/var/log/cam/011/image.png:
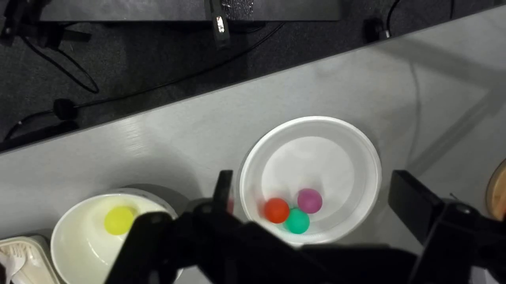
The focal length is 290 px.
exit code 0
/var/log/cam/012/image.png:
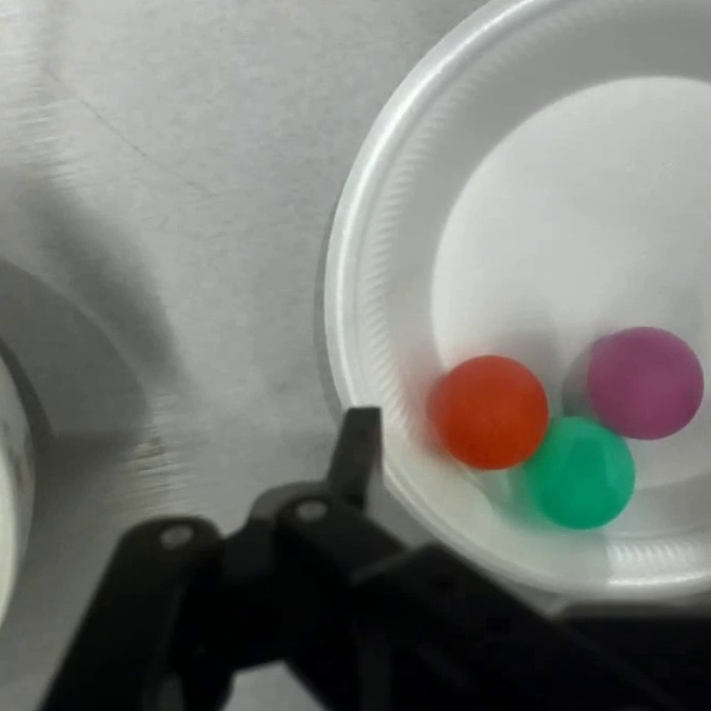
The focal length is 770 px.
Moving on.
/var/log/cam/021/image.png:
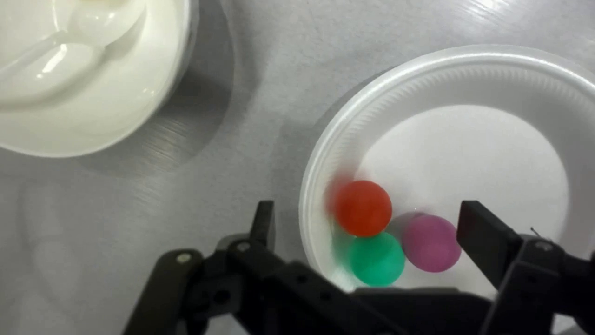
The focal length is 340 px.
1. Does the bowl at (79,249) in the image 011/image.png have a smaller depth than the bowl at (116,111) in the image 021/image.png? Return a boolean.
false
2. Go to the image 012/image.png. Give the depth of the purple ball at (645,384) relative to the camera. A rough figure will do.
254 millimeters
